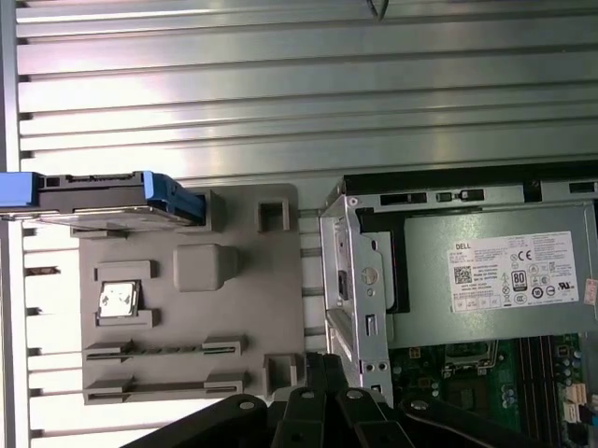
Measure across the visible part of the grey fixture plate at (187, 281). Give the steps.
True span ~ 21.7 cm
Edges: (81, 298), (301, 288)
Span in pixels = sqrt((301 - 81)**2 + (298 - 288)**2) = 220 px
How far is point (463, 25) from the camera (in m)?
0.392
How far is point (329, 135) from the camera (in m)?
0.382
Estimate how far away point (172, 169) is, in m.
0.376
